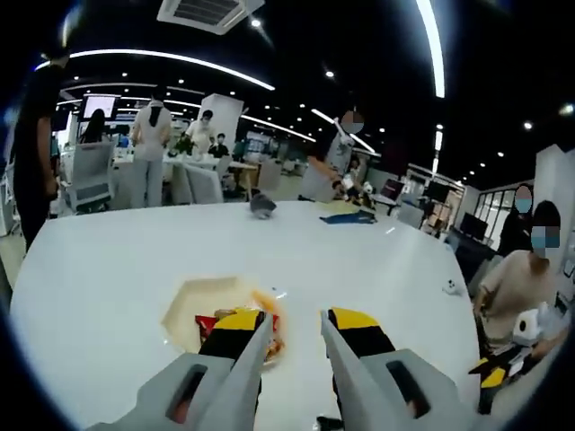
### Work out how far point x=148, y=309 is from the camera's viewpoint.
22.2 centimetres

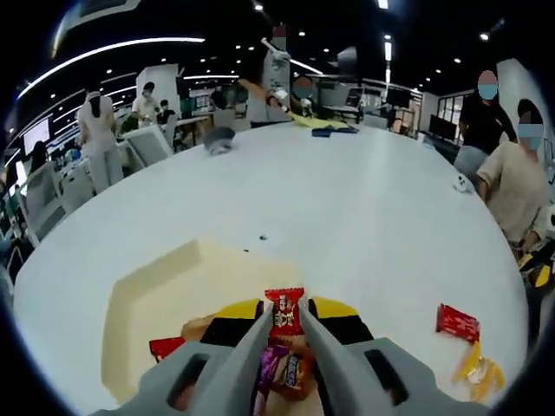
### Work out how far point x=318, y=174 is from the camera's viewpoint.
42.0 centimetres

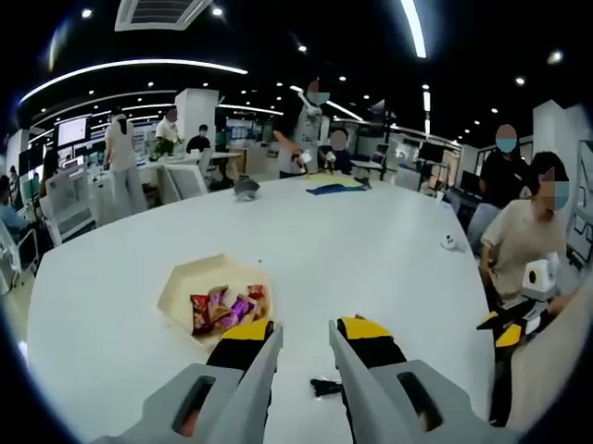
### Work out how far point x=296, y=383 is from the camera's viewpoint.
20.3 centimetres

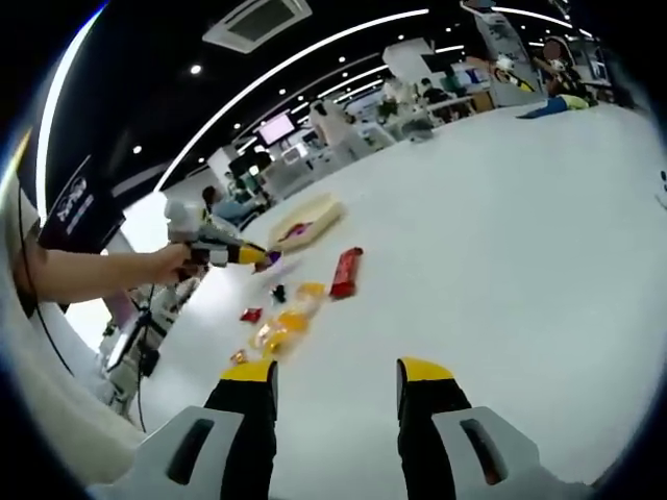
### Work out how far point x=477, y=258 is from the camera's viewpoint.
19.5 centimetres

